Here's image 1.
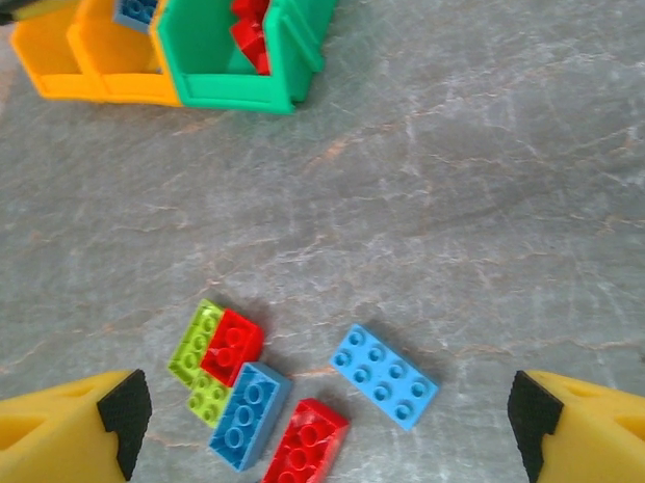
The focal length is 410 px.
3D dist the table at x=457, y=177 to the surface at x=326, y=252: 4 in.
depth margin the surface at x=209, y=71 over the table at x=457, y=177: 4 in.
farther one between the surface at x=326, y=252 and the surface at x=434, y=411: The surface at x=326, y=252.
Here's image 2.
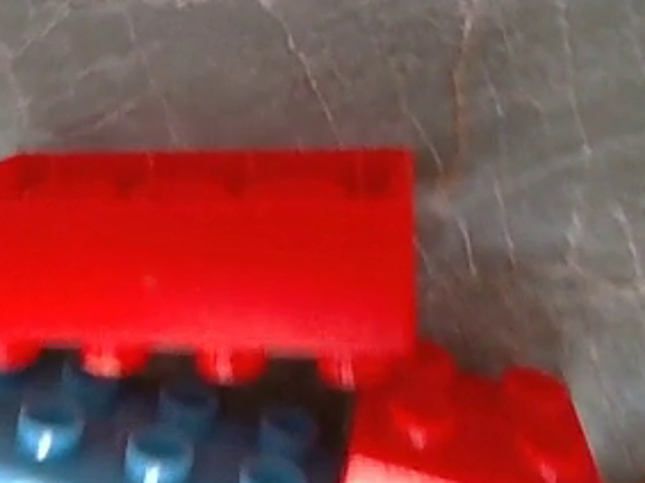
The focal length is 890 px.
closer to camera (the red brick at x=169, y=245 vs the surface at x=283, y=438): The red brick at x=169, y=245.
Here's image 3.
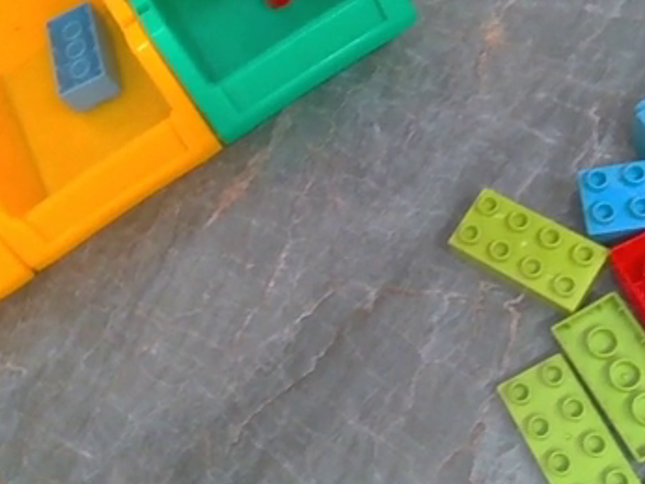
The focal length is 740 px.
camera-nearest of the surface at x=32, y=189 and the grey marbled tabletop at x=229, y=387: The grey marbled tabletop at x=229, y=387.
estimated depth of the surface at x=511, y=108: 15 in.
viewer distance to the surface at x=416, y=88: 15 in.
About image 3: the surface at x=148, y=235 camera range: 16 in.
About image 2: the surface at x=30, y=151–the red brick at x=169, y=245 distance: 2 in.
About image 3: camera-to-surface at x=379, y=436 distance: 13 in.
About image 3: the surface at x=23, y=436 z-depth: 15 in.
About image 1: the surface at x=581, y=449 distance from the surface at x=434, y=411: 8 in.
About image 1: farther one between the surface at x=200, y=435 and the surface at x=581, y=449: The surface at x=200, y=435.
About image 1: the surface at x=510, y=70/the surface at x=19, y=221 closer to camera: The surface at x=510, y=70.
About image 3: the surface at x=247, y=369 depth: 14 in.
